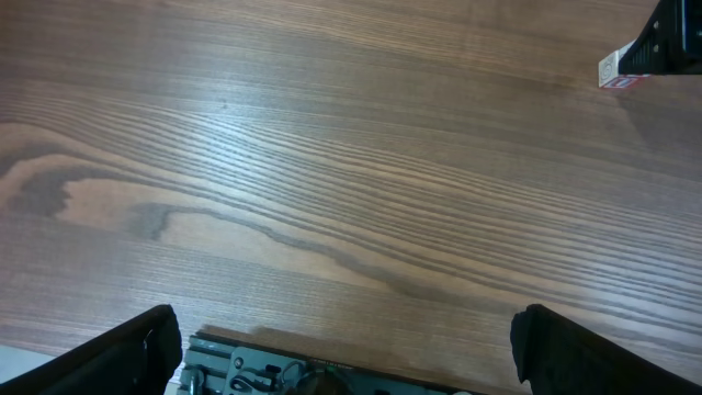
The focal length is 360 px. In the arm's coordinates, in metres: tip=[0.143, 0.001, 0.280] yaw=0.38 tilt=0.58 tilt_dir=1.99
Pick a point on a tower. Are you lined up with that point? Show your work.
Tower: at (616, 75)
Going straight down, the gripper lands at: (357, 262)
Offset right in the picture ≈ 0.271 m
Offset up in the picture ≈ 0.200 m
Picture right, in the arm's axes = (cos(yaw), sin(yaw)) = (cos(0.38), sin(0.38)) = (0.929, 0.371)
Picture up, in the arm's axes = (-sin(yaw), cos(yaw)) = (-0.371, 0.929)
Move = offset right · picture right + offset up · picture up = 0.271 · (0.929, 0.371) + 0.200 · (-0.371, 0.929) = (0.178, 0.286) m
New position = tip + move = (0.143, 0.001) + (0.178, 0.286) = (0.321, 0.287) m
Length of the move = √(0.178² + 0.286²) = 0.337 m
Lined up (within 0.02 m)? 0.337 ≥ 0.02, so no
